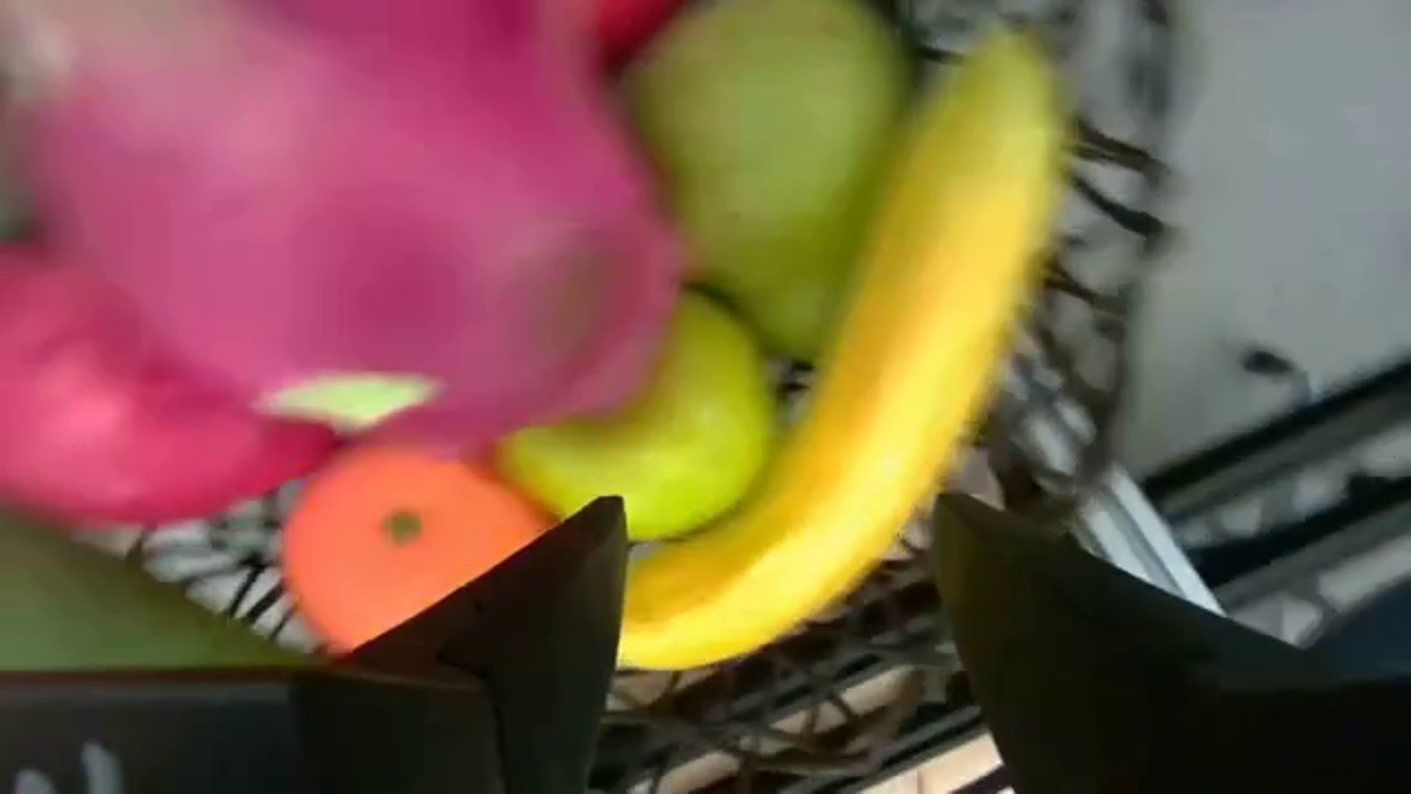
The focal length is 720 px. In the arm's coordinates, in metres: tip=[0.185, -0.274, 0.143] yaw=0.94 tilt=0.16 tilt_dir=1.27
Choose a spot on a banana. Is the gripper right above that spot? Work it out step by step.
Banana: pixel (728, 585)
Going straight down, the gripper lands at: (708, 395)
Gap right in the picture ≈ 0.002 m
Gap up in the picture ≈ -0.044 m
Picture right, in the arm's axes = (cos(yaw), sin(yaw)) = (cos(0.94), sin(0.94)) = (0.590, 0.808)
Picture up, in the arm's axes = (-sin(yaw), cos(yaw)) = (-0.808, 0.590)
Move = gap right × picture right + gap up × picture up = 0.002 × (0.590, 0.808) + (-0.044) × (-0.808, 0.590) = (0.037, -0.024) m
New position = tip + move = (0.185, -0.274) + (0.037, -0.024) = (0.222, -0.298) m
Length of the move = √(0.037² + (-0.024)²) = 0.044 m
Lined up (within 0.02 m)? 0.044 ≥ 0.02, so no
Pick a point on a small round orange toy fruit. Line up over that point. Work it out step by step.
Small round orange toy fruit: pixel (408, 521)
Going straight down, the gripper lands at: (708, 395)
Gap right in the picture ≈ -0.078 m
Gap up in the picture ≈ -0.034 m
Picture right, in the arm's axes = (cos(yaw), sin(yaw)) = (cos(0.94), sin(0.94)) = (0.590, 0.808)
Picture up, in the arm's axes = (-sin(yaw), cos(yaw)) = (-0.808, 0.590)
Move = gap right × picture right + gap up × picture up = -0.078 × (0.590, 0.808) + (-0.034) × (-0.808, 0.590) = (-0.019, -0.083) m
New position = tip + move = (0.185, -0.274) + (-0.019, -0.083) = (0.166, -0.357) m
Length of the move = √((-0.019)² + (-0.083)²) = 0.085 m
Lined up already (within 0.02 m)? 0.085 ≥ 0.02, so no
